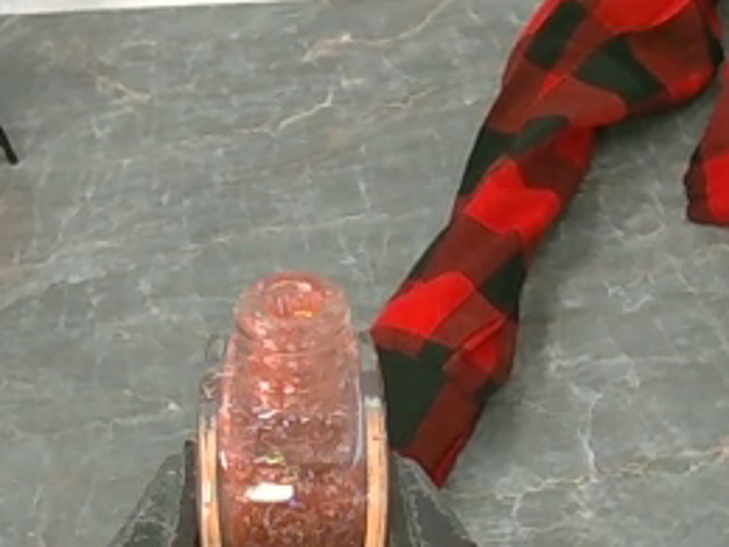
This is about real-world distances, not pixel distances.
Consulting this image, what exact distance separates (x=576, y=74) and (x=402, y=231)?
0.376ft

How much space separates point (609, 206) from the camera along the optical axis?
1.796 ft

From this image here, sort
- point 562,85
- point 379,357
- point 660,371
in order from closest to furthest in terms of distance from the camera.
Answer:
point 379,357 < point 660,371 < point 562,85

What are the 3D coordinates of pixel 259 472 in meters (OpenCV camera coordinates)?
(-0.011, 0.020, 0.111)

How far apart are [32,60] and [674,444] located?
48.4 centimetres

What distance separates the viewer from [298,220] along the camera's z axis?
57.1 centimetres

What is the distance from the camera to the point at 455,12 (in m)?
0.682

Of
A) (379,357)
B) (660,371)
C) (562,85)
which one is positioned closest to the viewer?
(379,357)

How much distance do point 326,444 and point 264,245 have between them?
0.455 m

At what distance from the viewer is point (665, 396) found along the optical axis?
0.464 m

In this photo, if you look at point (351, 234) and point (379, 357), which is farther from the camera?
point (351, 234)

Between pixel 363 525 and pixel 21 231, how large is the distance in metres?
0.523

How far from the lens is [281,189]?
59.1cm

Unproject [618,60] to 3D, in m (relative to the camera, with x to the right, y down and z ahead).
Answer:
(0.125, -0.105, 0.554)

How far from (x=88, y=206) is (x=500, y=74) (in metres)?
0.243

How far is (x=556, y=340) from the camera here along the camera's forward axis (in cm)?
49.2

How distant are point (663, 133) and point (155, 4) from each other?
355 mm

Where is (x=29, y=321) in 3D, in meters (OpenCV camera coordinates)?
(-0.170, 0.024, 0.547)

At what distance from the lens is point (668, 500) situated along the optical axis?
16.91 inches

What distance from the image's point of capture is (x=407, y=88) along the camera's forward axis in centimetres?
63.7

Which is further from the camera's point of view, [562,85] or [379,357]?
[562,85]

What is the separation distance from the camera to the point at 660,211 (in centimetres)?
53.9
